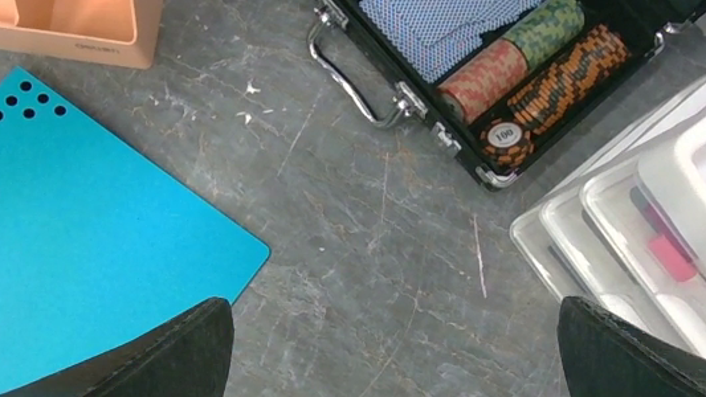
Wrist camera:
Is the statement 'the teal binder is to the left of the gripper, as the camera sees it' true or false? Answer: true
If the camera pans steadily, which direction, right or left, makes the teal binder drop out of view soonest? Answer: right
